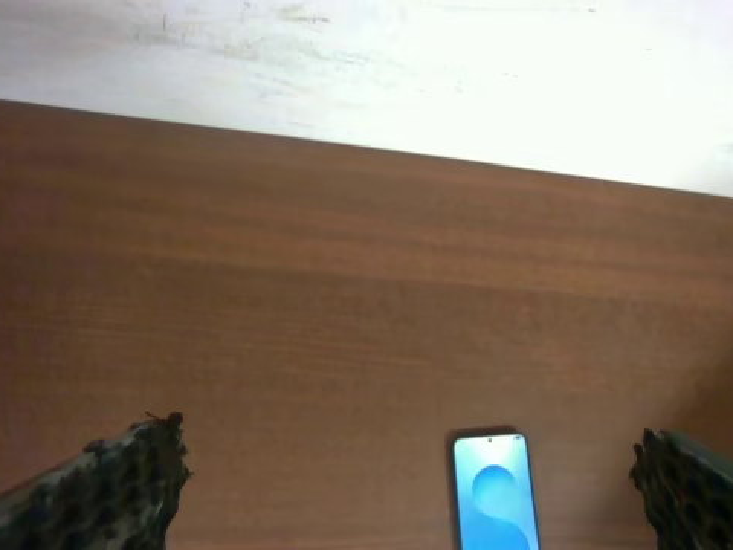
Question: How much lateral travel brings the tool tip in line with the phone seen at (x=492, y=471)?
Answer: About 6.8 cm to the right.

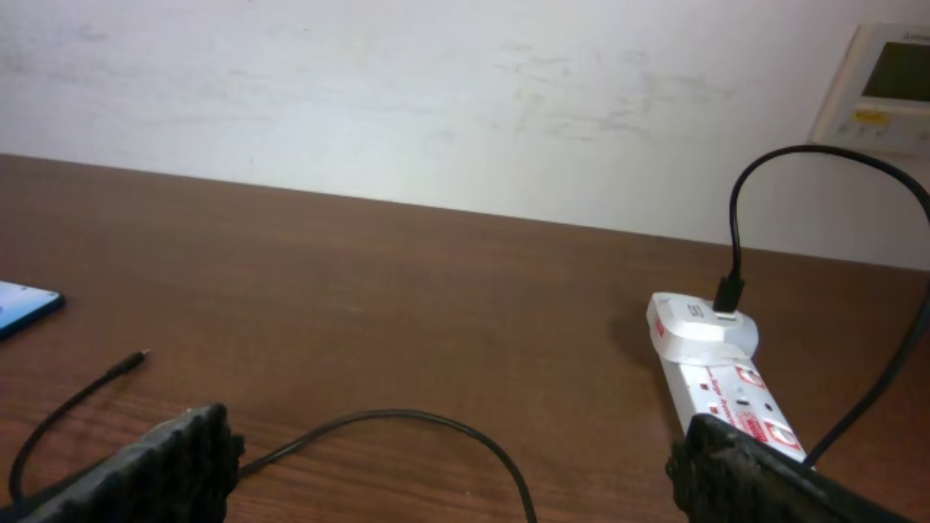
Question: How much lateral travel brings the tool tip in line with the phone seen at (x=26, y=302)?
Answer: About 35.2 cm to the left.

